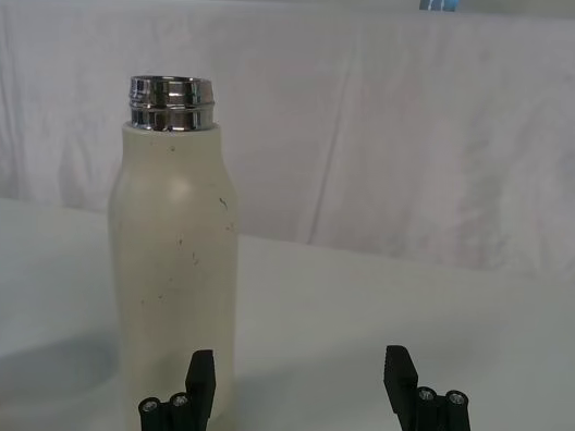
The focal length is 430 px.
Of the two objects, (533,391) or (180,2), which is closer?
(533,391)

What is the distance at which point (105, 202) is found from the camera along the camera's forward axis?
70.5 cm

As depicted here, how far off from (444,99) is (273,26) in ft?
0.786

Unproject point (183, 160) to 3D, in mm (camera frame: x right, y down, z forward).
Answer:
(-48, -25, 196)

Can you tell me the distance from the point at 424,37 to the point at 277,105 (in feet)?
0.666

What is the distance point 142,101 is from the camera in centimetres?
19.3

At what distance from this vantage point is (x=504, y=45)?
1.698ft

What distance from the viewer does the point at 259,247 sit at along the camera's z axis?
0.567m

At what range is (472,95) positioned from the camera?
0.540 meters

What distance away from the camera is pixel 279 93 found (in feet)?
1.909

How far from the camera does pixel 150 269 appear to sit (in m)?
0.202

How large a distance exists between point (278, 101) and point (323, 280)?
25.3 centimetres

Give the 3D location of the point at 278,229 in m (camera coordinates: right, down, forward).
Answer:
(-0.014, 0.020, 0.639)

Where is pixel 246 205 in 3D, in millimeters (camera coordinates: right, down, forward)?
(-61, -15, 640)

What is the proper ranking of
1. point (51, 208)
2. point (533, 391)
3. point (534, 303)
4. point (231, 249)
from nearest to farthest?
point (231, 249) < point (533, 391) < point (534, 303) < point (51, 208)

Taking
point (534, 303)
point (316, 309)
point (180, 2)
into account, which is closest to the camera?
point (316, 309)

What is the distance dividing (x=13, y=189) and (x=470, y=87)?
29.16 inches

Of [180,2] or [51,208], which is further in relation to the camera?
[51,208]

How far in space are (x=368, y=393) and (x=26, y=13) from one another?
70.0cm

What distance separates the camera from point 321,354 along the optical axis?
0.367 metres

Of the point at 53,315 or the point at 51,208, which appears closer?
the point at 53,315

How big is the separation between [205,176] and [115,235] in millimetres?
53

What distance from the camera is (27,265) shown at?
0.479 metres
